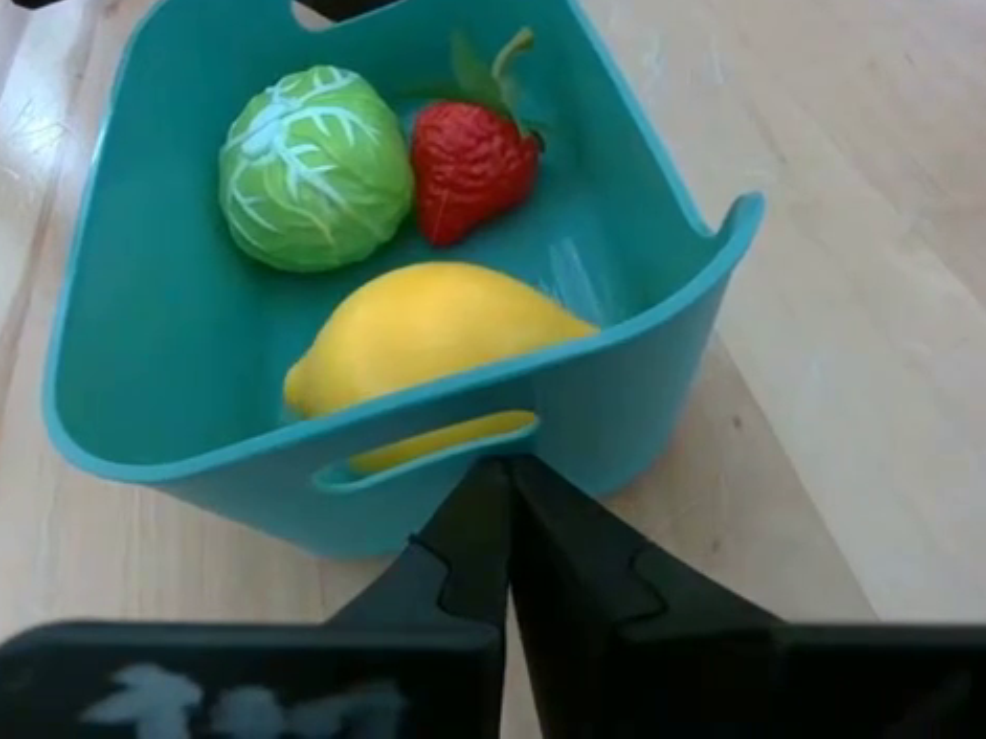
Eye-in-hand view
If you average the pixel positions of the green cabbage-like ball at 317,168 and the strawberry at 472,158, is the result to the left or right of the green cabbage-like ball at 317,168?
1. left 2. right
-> 2. right
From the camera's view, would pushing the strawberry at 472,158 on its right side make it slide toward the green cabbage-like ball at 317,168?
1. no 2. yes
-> 2. yes
